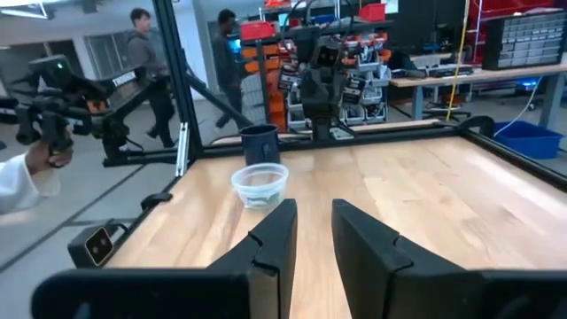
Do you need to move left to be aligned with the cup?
yep
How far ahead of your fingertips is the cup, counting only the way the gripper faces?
0.349 m
